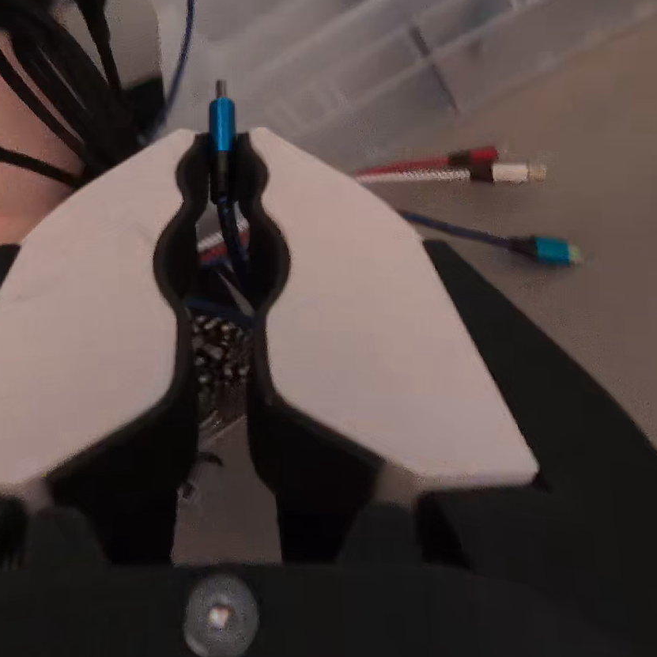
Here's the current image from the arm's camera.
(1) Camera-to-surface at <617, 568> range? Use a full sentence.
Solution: From where the picture was taken, the surface at <617, 568> is about 6.8 centimetres away.
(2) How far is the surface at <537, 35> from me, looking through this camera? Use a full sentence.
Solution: The range from the camera to the surface at <537, 35> is 28.8 centimetres.
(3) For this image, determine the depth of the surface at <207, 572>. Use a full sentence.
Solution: As far as I can tell, the surface at <207, 572> is 5.8 centimetres from the camera.
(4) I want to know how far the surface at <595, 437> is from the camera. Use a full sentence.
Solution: The estimated depth of the surface at <595, 437> from the camera is 7.8 centimetres.
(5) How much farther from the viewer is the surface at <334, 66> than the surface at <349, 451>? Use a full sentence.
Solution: The range offset of the surface at <334, 66> beyond the surface at <349, 451> is 19.3 centimetres.
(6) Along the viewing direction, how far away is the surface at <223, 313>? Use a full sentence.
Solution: From where the picture was taken, the surface at <223, 313> is about 31.7 centimetres away.
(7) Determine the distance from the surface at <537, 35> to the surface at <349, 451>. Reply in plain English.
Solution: Straight-line distance, the surface at <537, 35> to the surface at <349, 451>: 27.8 centimetres.
